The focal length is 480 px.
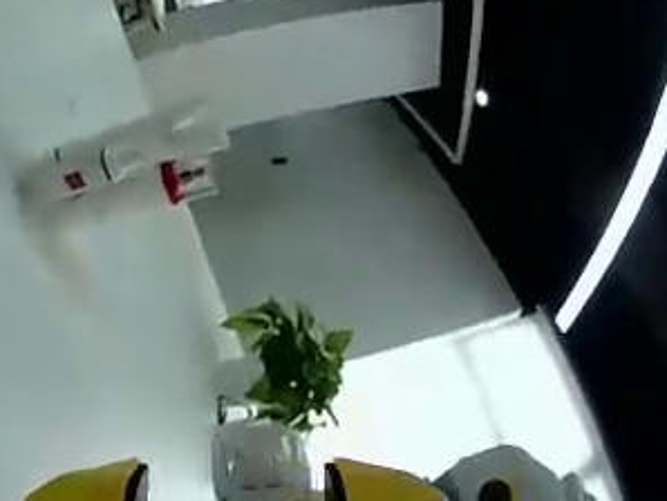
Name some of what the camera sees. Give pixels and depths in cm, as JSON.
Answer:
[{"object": "potted plant", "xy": [280, 396], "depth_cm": 117.9}]

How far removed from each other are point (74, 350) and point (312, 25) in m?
2.778

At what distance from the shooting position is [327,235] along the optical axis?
11.009ft

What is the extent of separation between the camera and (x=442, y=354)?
114.91 inches

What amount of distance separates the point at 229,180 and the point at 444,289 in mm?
1816

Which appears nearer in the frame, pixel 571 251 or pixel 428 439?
pixel 428 439

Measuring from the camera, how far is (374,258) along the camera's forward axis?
328.4 cm

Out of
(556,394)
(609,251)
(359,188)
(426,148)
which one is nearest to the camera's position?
(609,251)

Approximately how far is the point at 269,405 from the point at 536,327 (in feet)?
8.116

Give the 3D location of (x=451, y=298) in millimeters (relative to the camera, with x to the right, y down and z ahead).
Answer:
(810, 322, 3154)

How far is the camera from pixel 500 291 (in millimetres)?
3219

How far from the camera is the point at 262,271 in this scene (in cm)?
316.3

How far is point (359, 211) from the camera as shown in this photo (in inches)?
138.08

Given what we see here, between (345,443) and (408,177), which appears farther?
(408,177)

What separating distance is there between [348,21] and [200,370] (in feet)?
8.237

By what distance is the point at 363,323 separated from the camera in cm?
300.7

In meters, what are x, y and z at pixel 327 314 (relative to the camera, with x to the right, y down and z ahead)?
(-0.031, 0.407, 3.021)

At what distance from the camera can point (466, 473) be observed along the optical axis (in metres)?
0.245
